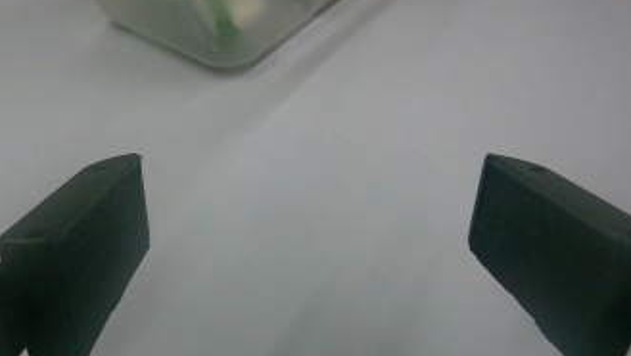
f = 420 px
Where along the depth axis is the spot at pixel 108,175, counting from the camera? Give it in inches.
approximately 3.4 inches
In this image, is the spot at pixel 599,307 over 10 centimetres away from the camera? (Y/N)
N
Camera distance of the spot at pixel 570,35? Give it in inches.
approximately 9.8 inches
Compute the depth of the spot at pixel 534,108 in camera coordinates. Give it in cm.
approximately 21.0 centimetres
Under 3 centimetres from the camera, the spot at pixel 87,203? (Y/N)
N
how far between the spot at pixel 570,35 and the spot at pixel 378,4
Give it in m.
approximately 0.112 metres
